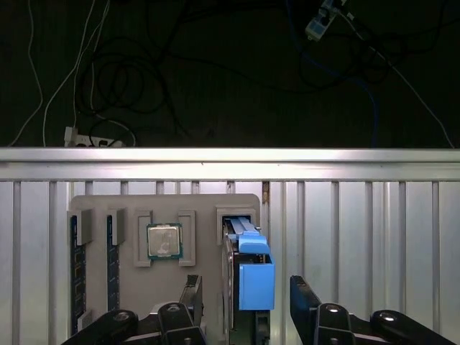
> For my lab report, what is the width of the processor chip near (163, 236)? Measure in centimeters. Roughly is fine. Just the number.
3
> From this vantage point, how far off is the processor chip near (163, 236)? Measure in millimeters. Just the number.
298
